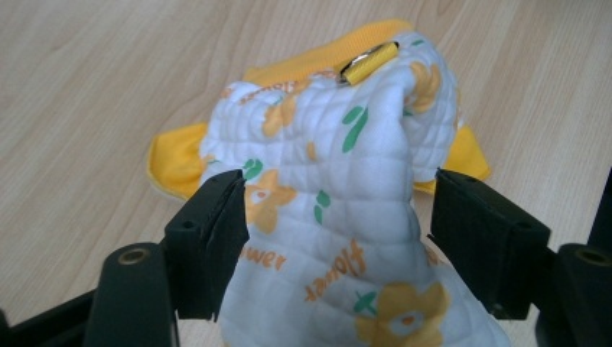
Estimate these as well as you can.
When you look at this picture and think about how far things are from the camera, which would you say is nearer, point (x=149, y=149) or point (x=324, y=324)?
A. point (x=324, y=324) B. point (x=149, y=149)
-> A
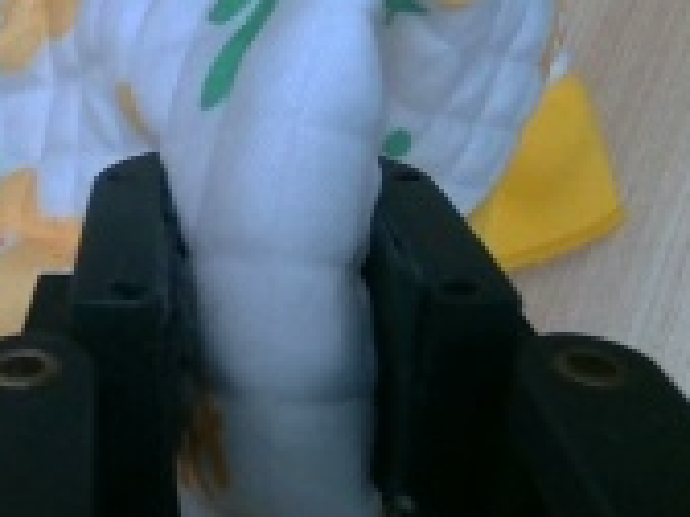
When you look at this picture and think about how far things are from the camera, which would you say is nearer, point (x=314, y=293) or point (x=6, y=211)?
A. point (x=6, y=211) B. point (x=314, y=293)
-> B
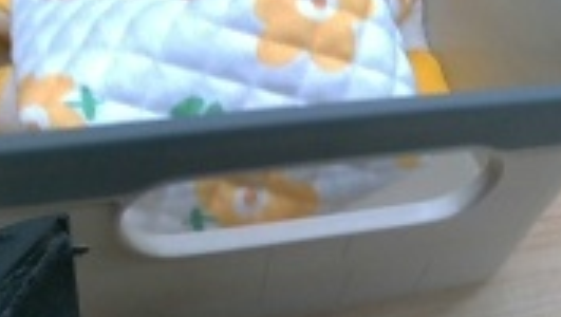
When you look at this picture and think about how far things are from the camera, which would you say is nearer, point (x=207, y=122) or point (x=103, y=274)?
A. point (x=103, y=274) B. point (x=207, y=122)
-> B
